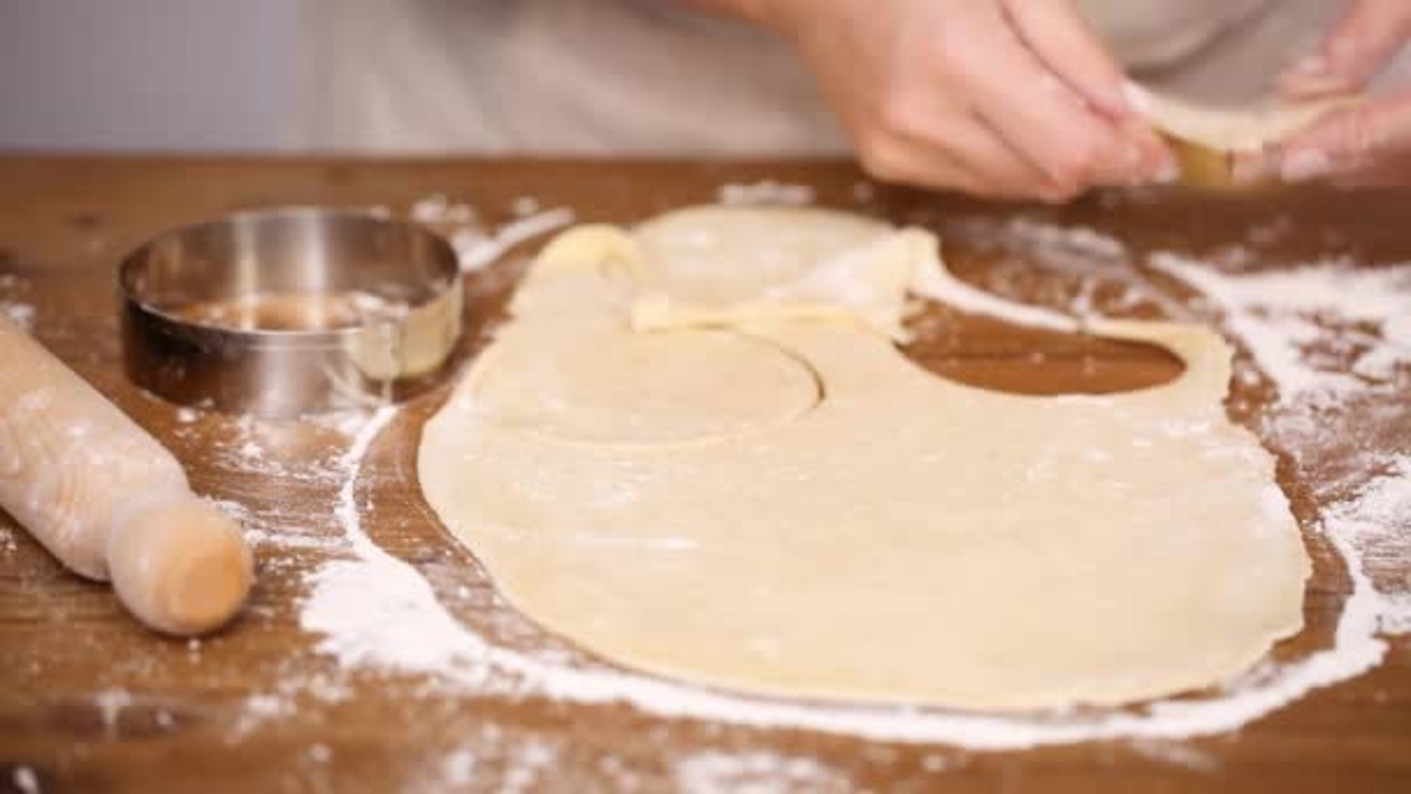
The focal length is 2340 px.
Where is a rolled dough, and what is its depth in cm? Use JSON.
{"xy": [845, 486], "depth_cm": 67.3}
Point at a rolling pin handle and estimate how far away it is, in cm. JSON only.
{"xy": [179, 565], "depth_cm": 58.5}
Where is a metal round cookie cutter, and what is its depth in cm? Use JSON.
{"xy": [291, 312], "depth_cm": 78.7}
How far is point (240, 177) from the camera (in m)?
0.928
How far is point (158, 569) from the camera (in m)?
0.584
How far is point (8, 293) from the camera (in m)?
0.804
